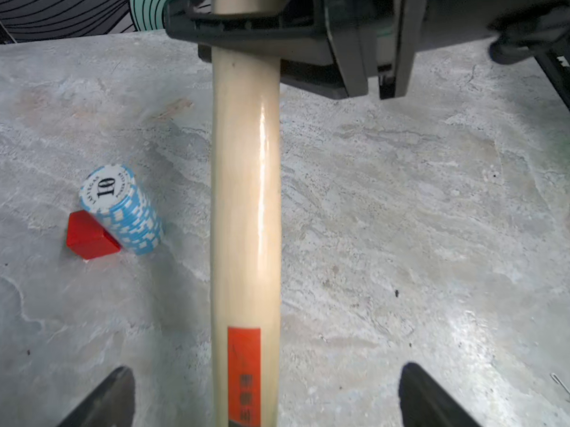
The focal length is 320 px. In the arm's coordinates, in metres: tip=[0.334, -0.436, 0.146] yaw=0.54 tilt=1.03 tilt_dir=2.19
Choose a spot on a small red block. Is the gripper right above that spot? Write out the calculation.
Small red block: at (88, 236)
Where the gripper would land: (281, 384)
Offset right in the image ≈ -0.163 m
Offset up in the image ≈ 0.105 m
Image right, in the arm's axes = (cos(yaw), sin(yaw)) = (cos(0.54), sin(0.54)) = (0.858, 0.514)
Image up, in the arm's axes = (-sin(yaw), cos(yaw)) = (-0.514, 0.858)
Move = offset right × image right + offset up × image up = -0.163 × (0.858, 0.514) + 0.105 × (-0.514, 0.858) = (-0.194, 0.006) m
New position = tip + move = (0.334, -0.436) + (-0.194, 0.006) = (0.140, -0.430) m
Distance to move = √((-0.194)² + 0.006²) = 0.194 m
Lined up (within 0.02 m)? 0.194 ≥ 0.02, so no
